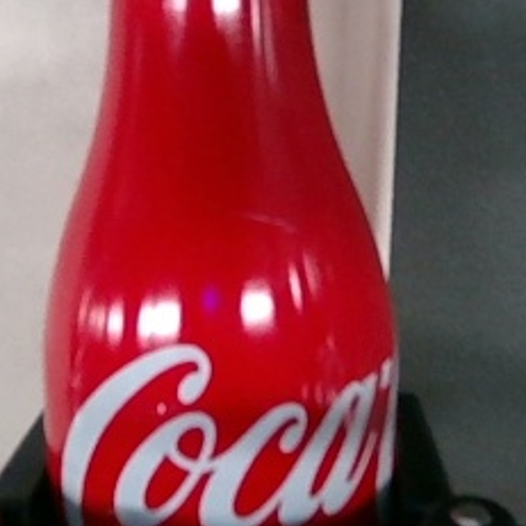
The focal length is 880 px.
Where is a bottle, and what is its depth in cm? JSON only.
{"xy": [219, 329], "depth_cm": 10.3}
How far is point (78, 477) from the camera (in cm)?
10.8
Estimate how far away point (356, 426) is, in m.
0.108
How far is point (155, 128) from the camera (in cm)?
10.8
